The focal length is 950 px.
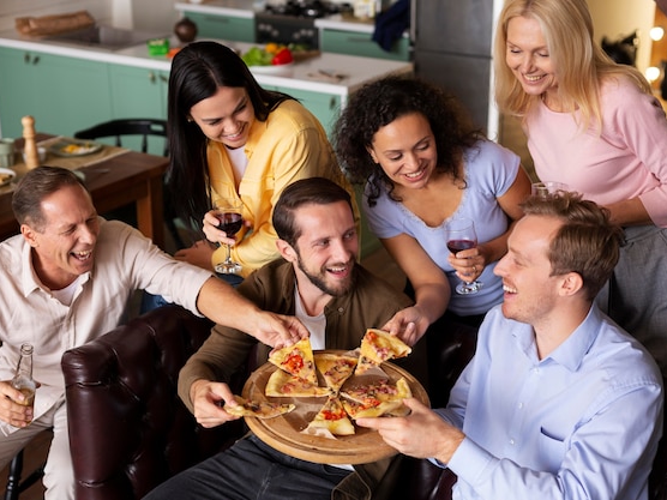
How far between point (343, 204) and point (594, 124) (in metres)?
0.73

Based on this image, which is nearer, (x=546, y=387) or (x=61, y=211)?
(x=546, y=387)

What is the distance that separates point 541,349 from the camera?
220 cm

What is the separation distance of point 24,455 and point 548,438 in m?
2.22

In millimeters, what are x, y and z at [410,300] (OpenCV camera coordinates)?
(217, 141, 2653)

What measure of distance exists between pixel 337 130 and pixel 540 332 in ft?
3.22

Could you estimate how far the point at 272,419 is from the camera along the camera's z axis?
2.25m

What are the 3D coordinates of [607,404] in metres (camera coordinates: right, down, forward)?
(0.58, 0.33, 2.01)

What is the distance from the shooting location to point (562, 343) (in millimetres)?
2133

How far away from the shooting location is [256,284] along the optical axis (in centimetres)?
273

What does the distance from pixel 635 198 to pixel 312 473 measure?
3.86ft

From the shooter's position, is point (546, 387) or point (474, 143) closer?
point (546, 387)

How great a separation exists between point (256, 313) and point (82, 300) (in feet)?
1.98

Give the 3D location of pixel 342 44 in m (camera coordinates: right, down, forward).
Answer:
(0.06, -1.46, 6.74)

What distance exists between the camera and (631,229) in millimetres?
2738

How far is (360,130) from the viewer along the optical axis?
273 centimetres

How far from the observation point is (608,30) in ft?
25.8

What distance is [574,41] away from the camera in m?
2.54

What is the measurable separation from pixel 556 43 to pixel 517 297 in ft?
2.56

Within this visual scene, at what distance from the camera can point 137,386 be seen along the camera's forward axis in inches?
103

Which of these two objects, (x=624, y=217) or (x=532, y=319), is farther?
(x=624, y=217)
